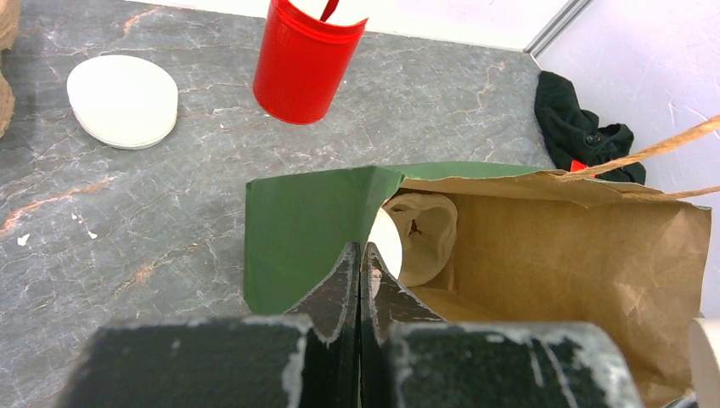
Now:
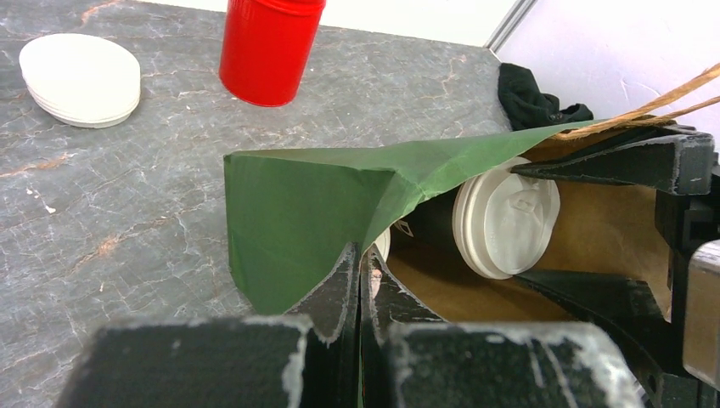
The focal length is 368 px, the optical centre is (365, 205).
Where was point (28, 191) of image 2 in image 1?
[73, 216]
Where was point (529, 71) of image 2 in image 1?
[570, 84]
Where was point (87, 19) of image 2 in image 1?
[129, 29]
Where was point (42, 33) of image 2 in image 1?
[86, 47]
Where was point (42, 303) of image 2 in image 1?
[84, 330]
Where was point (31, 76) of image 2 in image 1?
[78, 103]
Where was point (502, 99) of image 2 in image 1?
[538, 114]
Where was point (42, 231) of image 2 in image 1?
[85, 257]
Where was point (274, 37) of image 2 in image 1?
[310, 63]
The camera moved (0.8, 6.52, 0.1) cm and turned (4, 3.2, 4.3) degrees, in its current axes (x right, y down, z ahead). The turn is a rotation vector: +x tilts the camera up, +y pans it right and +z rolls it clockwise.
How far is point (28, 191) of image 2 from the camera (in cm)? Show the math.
In image 1: (73, 216)
Lens distortion: small
Without the rotation = (73, 216) rotated by (-4, -3.2, -4.3) degrees = (39, 267)
Shift in y = 267 - 191 = 76 px
Pixels from centre = 267 - 205 = 62 px
Depth = (focal length × move down - pixels from centre × move ahead) / shift = (368 × 6.52 - 62 × 0.1) / 76 = (2399.36 - 6.2) / 76 = 2393.16 / 76 = 31.5 cm
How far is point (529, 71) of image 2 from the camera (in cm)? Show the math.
In image 1: (570, 84)
Lens distortion: small
Without the rotation = (570, 84) rotated by (-4, -3.2, -4.3) degrees = (532, 101)
Shift in y = 101 - 71 = 30 px
Pixels from centre = 101 - 205 = -104 px
Depth = (focal length × move down - pixels from centre × move ahead) / shift = (368 × 6.52 - (-104) × 0.1) / 30 = (2399.36 - (-10.4)) / 30 = 2409.76 / 30 = 80.3 cm
